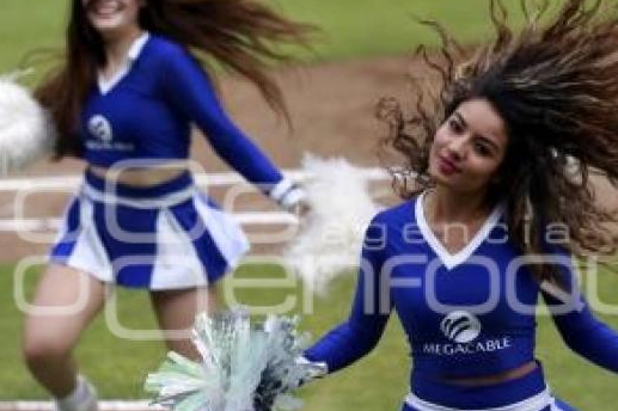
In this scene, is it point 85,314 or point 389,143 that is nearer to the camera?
point 389,143

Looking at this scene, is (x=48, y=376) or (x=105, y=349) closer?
(x=48, y=376)

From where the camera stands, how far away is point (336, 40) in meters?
31.9

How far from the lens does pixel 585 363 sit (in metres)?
18.9

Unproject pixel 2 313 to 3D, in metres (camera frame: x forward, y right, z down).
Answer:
(21.36, -1.52, 0.54)

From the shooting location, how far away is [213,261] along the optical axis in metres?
15.8

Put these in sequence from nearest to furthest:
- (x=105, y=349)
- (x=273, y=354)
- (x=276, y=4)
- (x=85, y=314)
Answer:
1. (x=273, y=354)
2. (x=85, y=314)
3. (x=105, y=349)
4. (x=276, y=4)

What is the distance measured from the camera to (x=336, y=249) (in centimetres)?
1450

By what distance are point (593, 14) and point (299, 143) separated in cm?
1477

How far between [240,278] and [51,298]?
248 inches

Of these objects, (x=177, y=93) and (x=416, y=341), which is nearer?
(x=416, y=341)

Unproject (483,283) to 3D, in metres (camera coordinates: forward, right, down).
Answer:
(11.22, 0.46, 0.21)

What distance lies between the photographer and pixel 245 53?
56.3 ft

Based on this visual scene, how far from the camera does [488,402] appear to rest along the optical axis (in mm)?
11319

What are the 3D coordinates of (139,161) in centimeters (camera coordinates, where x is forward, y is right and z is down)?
(1570, -62, -16)

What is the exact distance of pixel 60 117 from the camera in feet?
53.3

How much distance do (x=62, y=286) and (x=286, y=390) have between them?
4338mm

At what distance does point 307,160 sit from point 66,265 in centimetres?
113

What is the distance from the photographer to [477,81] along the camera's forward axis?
11.5 meters

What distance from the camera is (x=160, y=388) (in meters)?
11.3

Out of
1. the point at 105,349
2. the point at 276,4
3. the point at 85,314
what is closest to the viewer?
the point at 85,314

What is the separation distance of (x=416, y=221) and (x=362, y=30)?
68.8 feet

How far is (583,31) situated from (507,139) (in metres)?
0.48
